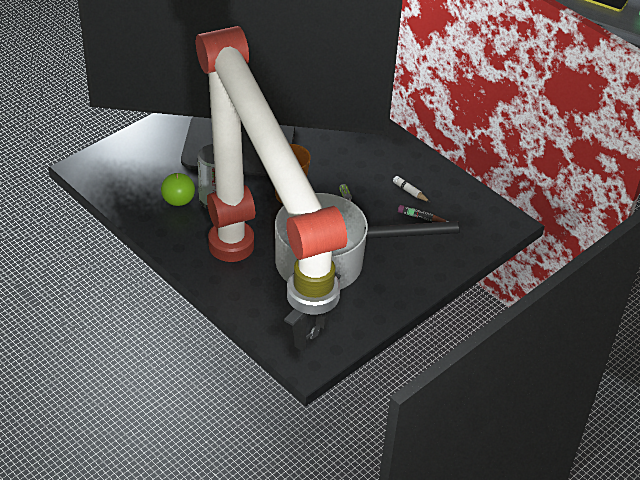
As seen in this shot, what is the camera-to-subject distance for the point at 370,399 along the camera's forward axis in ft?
9.633

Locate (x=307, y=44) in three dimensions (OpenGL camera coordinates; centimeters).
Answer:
(-2.4, 37.1, -232.4)

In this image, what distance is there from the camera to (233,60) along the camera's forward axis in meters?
1.988

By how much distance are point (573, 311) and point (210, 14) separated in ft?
2.834

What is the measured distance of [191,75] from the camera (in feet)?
7.886

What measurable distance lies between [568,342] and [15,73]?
217.0 centimetres

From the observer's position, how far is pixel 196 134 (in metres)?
2.534

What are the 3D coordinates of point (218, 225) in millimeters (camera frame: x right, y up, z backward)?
(-185, 26, -2225)

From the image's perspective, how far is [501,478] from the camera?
241.3cm

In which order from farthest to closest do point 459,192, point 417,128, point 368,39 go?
point 417,128
point 459,192
point 368,39

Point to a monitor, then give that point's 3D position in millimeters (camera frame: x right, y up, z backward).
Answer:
(289,62), at (-59, 342, -2358)

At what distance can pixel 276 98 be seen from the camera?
242.4 cm

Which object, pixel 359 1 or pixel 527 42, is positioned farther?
pixel 527 42

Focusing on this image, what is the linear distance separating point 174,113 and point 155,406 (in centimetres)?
77.7

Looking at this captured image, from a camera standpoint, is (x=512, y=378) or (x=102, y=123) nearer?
(x=512, y=378)

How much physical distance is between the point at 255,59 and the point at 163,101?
0.735ft

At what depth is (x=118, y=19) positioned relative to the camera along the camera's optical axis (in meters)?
2.325

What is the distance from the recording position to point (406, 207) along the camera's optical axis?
2401 mm
